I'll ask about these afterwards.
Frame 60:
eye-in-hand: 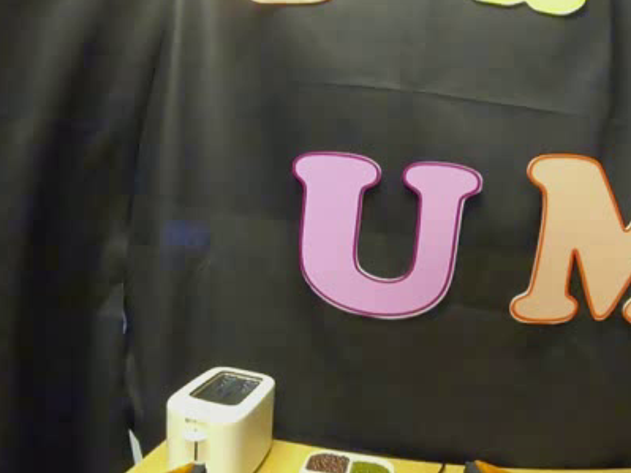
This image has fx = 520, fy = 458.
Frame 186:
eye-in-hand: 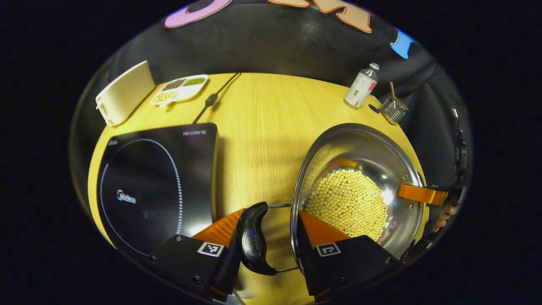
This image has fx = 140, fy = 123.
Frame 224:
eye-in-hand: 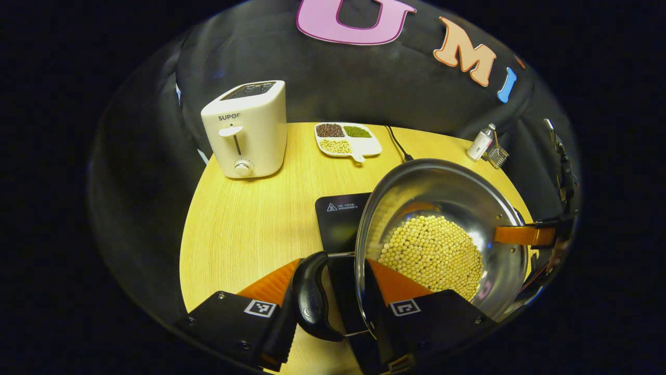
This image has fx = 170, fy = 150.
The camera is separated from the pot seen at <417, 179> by 0.172 m.
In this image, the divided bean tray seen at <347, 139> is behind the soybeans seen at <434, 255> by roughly 0.207 m.
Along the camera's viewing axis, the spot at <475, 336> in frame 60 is 0.778 m out.
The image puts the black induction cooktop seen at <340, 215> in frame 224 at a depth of 0.202 m.
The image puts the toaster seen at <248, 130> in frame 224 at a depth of 0.190 m.
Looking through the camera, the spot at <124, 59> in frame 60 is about 0.851 m away.
